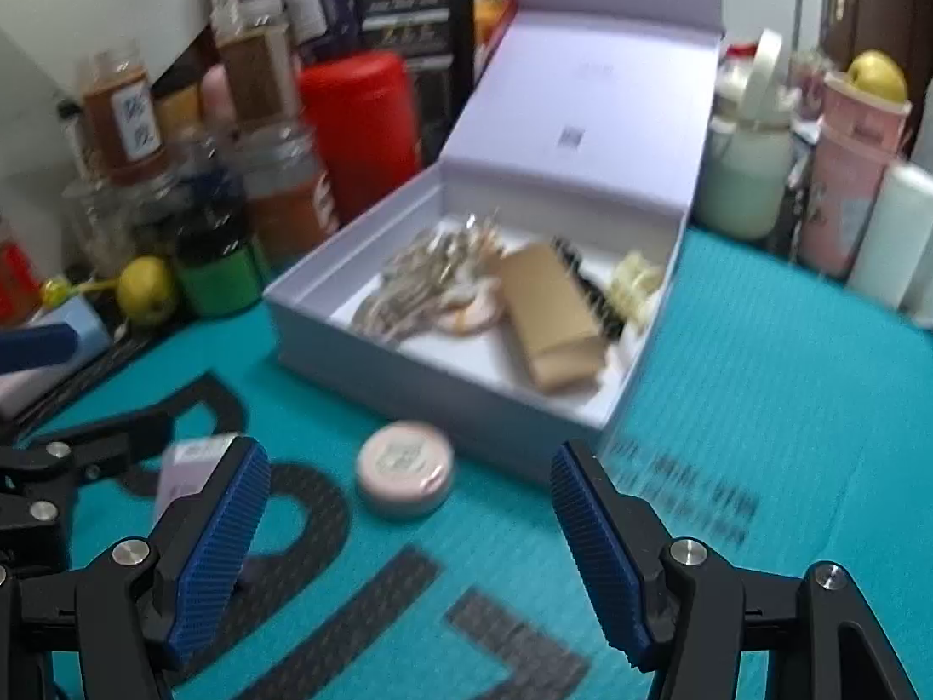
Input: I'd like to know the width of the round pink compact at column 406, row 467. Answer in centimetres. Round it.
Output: 5 cm, roughly.
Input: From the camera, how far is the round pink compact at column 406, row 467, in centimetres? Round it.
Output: It's 25 cm away.
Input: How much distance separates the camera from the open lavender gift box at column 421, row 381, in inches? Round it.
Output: It's roughly 11 in from the lens.
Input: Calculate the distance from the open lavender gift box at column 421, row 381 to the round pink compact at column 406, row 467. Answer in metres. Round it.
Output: Looks like 0.05 m.
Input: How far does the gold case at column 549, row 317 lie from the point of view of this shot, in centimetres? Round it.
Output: 30 cm from the camera.
